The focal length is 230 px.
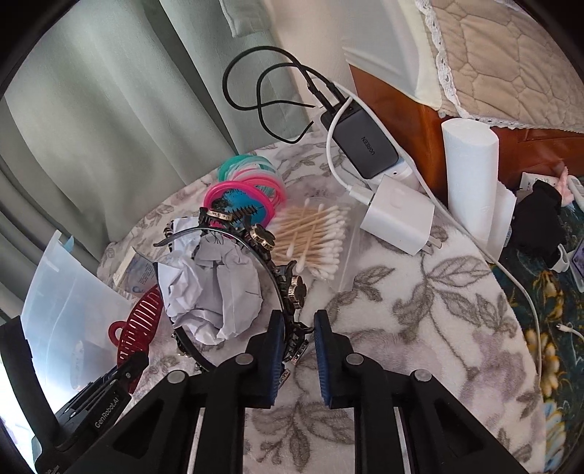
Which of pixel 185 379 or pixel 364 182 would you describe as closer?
pixel 185 379

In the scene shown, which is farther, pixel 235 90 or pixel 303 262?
pixel 235 90

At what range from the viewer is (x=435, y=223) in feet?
0.529

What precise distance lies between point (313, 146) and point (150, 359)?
1.143ft

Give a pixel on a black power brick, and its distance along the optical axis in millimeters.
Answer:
(369, 146), 159 millimeters

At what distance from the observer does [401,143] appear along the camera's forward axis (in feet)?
0.653

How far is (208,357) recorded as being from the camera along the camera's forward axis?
0.171 metres

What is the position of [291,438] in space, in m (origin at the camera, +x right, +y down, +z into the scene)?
(-0.003, 0.121, 0.113)

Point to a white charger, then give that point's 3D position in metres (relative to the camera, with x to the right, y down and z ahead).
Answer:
(398, 215), at (0.072, -0.029, 0.144)

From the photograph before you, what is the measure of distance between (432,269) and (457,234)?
4.3 cm

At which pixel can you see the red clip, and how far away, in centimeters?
(139, 321), 18.2 centimeters

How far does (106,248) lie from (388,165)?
61.2 centimetres

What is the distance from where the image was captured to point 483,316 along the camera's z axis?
10.9 cm

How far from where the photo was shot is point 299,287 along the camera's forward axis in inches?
4.75

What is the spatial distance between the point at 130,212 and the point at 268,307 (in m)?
0.393

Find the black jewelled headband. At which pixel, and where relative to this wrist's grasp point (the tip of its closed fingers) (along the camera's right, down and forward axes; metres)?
[288,288], offset (-0.005, -0.020, -0.012)

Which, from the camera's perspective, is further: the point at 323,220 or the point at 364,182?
the point at 364,182

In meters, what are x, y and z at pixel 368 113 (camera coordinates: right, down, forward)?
(0.052, -0.103, 0.131)

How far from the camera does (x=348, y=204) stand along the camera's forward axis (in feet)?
0.653

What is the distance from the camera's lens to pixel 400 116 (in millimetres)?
170

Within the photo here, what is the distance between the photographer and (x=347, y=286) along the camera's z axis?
0.164 m

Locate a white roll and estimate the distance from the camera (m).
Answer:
[471, 182], 0.117 m

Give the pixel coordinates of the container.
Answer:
(73,310)
